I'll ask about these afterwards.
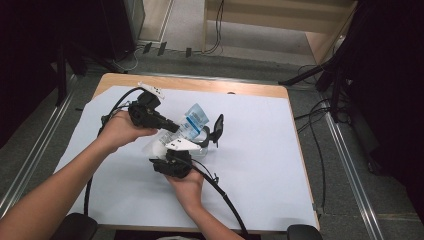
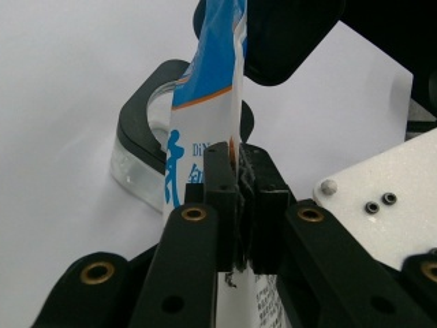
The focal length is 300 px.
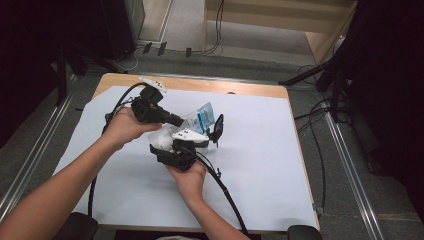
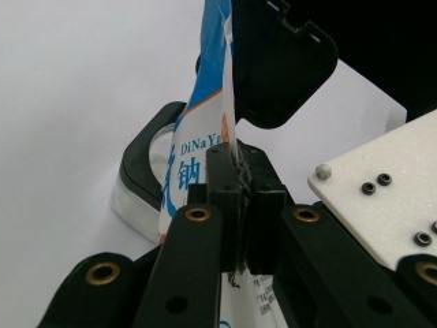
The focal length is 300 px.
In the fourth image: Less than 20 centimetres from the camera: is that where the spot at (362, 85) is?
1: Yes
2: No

2: No

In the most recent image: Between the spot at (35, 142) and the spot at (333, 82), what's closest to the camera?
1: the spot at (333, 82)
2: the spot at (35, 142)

2: the spot at (35, 142)

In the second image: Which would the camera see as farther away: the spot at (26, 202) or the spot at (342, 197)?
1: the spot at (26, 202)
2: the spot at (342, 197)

1: the spot at (26, 202)

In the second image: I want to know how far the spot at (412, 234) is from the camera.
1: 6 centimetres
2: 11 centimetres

2: 11 centimetres

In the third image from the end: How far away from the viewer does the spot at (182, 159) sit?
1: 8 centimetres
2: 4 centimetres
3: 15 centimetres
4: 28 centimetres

3: 15 centimetres

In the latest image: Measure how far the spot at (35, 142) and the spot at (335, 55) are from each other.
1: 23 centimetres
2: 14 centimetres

1: 23 centimetres

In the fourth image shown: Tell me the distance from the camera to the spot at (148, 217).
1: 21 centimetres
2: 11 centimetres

1: 21 centimetres

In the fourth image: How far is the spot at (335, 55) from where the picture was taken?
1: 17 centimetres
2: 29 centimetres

1: 17 centimetres

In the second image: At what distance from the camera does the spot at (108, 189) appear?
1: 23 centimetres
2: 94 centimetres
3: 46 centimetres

1: 23 centimetres

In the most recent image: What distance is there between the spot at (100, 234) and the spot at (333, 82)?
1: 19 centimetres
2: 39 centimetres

2: 39 centimetres

